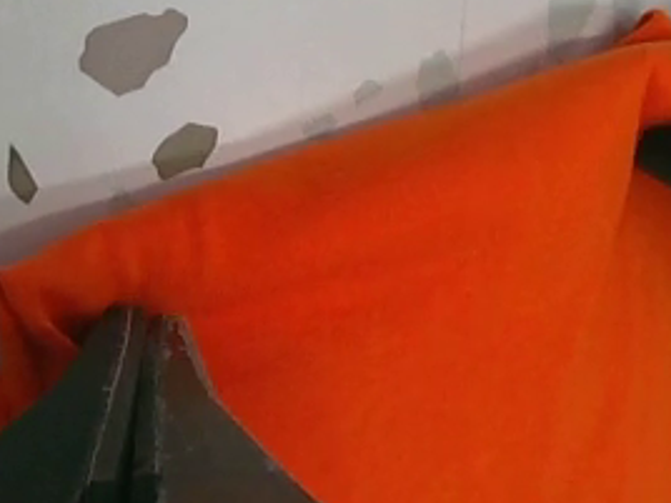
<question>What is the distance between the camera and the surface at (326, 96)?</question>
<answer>18 cm</answer>
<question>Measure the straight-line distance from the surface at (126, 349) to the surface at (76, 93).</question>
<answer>4 cm</answer>
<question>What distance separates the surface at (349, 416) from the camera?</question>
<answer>19 cm</answer>
